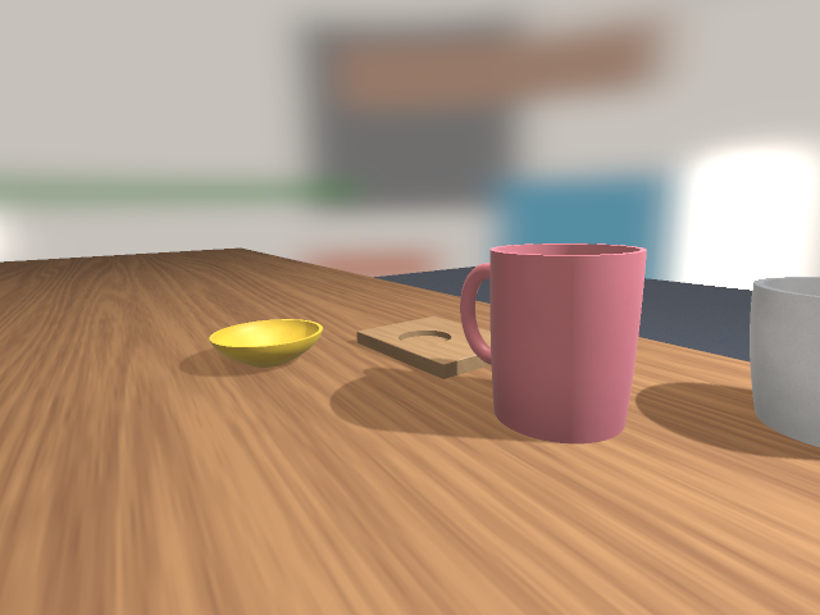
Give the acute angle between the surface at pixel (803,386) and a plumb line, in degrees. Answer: 8°
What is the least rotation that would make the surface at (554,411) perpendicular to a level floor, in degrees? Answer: 4°
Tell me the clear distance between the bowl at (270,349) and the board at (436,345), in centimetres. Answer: 3.9 centimetres
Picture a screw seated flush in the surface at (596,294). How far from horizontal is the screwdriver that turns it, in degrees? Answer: 1°
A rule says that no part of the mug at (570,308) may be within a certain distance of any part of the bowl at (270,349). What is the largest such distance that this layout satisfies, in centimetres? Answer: 11.4 centimetres
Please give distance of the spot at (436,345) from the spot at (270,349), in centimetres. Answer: 12.4 centimetres
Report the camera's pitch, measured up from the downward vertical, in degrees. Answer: 78°
